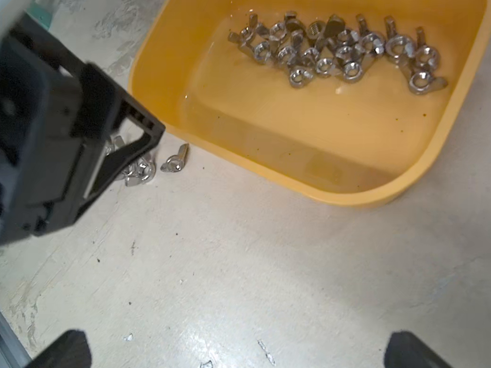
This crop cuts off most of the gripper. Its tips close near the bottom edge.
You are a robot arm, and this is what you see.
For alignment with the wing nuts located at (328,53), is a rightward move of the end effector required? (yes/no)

yes

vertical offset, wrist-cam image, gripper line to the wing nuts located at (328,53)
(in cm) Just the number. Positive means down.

-4.9

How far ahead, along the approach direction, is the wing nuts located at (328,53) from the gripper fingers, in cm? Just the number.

22.8

